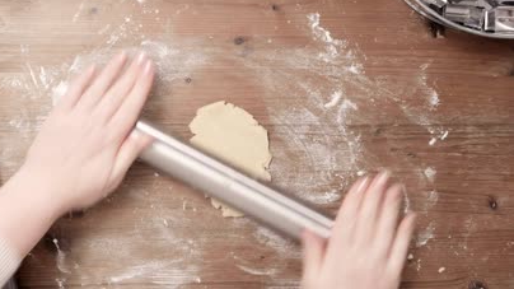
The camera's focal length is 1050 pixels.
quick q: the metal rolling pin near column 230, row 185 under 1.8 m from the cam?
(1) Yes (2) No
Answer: 1
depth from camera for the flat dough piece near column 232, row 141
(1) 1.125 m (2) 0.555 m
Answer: 1
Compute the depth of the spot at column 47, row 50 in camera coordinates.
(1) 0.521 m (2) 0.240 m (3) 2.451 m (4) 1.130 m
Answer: 4
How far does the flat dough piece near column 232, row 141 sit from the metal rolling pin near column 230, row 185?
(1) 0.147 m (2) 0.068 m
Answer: 2
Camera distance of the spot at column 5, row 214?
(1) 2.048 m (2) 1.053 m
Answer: 2
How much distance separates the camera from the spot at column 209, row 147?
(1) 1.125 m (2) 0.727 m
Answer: 1
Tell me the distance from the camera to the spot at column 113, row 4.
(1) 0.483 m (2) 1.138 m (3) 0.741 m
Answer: 2
